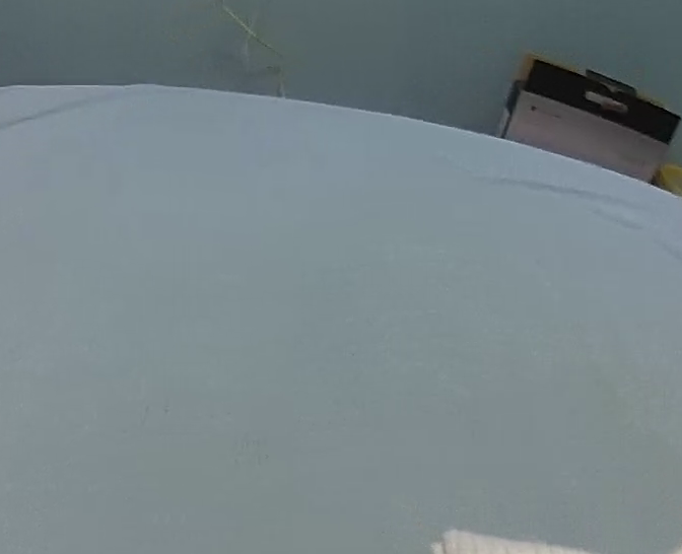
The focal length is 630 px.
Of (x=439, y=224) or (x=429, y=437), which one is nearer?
(x=429, y=437)

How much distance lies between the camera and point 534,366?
43.5 centimetres

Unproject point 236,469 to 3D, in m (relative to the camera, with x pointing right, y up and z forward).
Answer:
(-0.055, -0.100, 0.317)

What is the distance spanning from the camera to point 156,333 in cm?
38.3

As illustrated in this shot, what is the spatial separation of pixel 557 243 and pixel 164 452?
422 millimetres

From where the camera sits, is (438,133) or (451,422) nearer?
(451,422)

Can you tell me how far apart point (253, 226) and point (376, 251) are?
9.8 centimetres

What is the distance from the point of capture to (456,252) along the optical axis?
523mm

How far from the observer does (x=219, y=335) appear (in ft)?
1.285

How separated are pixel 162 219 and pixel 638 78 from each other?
1.401 m

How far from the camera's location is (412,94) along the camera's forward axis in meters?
1.475

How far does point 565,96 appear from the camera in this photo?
1401 millimetres

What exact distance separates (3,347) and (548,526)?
0.350 meters

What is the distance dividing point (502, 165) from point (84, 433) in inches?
20.75

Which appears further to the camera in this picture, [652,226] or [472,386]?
[652,226]

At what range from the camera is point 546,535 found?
0.324m

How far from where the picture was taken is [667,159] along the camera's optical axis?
1.579m

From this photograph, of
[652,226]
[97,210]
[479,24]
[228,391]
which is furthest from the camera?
[479,24]

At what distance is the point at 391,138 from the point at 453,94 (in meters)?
0.884

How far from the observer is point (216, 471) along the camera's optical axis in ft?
1.028

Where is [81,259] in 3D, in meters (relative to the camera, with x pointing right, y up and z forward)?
(-0.184, 0.020, 0.427)

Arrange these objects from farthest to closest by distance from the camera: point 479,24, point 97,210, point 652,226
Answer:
point 479,24
point 652,226
point 97,210

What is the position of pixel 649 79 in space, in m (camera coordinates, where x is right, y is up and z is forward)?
(0.775, 0.559, 1.442)
